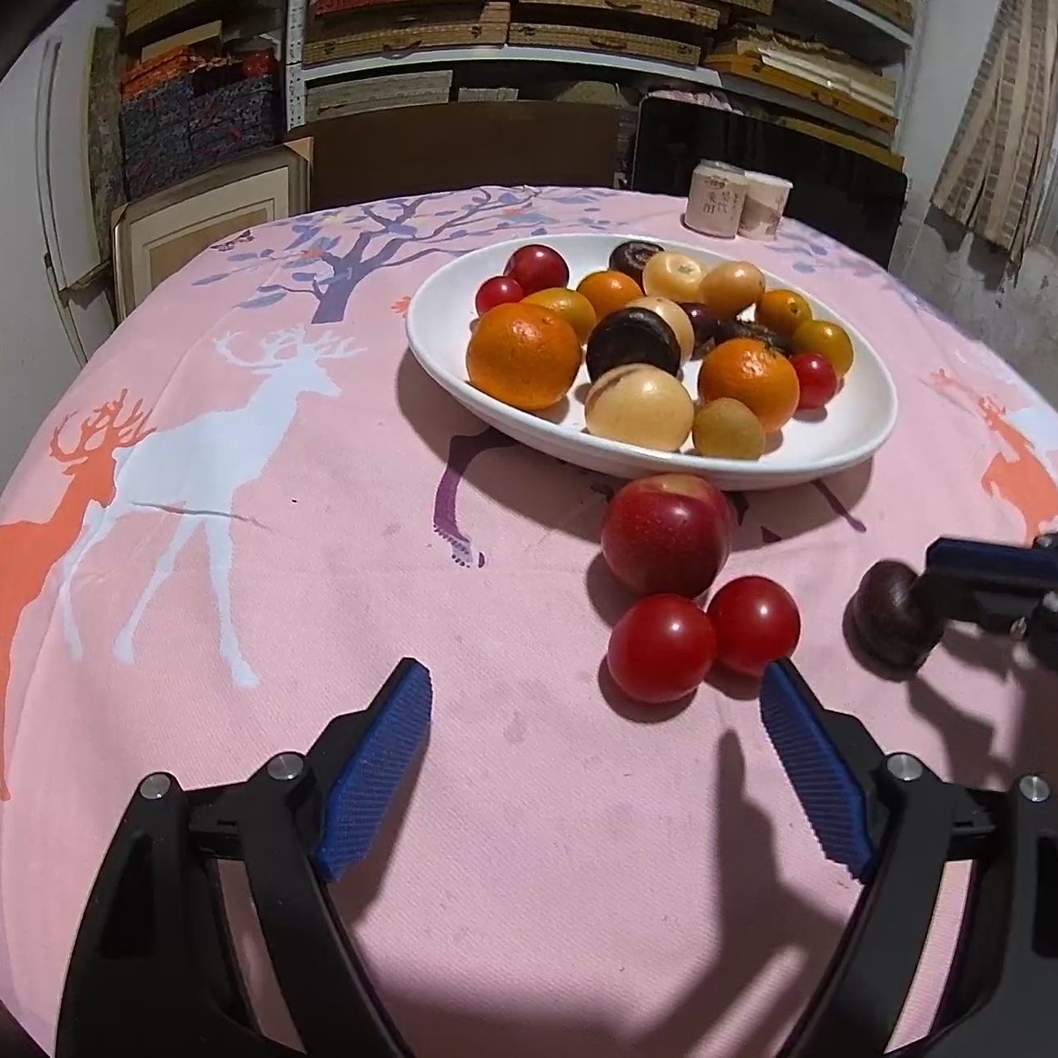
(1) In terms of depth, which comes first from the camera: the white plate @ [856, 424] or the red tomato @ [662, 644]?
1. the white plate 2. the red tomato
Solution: 2. the red tomato
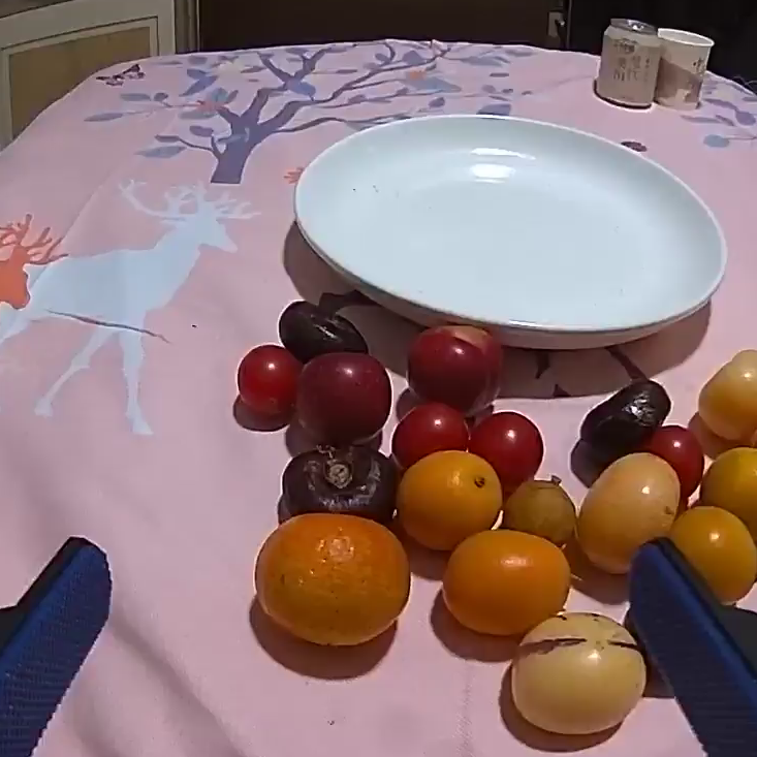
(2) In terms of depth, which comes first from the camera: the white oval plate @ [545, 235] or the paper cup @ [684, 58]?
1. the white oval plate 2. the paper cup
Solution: 1. the white oval plate
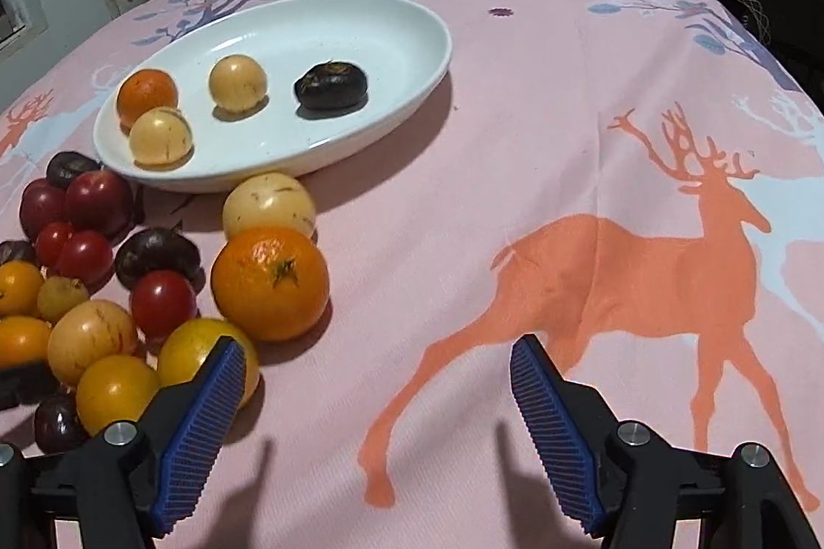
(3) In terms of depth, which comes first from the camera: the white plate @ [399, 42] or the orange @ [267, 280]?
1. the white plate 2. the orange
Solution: 2. the orange
